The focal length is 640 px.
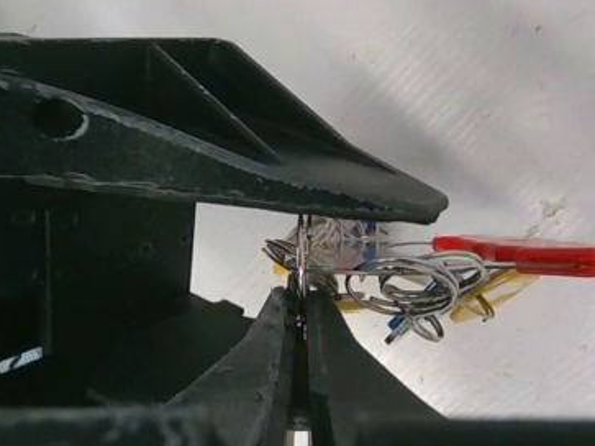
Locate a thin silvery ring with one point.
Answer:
[300, 258]

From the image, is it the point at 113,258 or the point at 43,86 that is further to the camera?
the point at 113,258

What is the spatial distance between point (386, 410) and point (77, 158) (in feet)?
0.252

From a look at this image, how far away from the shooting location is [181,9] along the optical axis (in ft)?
1.219

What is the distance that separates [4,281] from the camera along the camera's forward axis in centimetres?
15.0

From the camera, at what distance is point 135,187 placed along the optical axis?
126 mm

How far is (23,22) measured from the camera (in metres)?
0.426

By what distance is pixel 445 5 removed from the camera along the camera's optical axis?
0.305 meters

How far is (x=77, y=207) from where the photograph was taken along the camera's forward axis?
159mm

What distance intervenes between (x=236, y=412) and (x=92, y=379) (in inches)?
3.43

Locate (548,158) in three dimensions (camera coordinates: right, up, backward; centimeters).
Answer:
(11.3, 2.9, -28.4)

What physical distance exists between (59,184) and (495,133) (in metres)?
0.221

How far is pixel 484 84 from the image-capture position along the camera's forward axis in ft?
0.973

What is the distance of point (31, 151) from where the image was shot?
119mm

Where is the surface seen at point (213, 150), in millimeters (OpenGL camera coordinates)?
(-17, 14, -127)

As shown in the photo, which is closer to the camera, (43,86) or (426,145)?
(43,86)

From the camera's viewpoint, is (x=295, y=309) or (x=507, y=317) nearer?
(x=295, y=309)
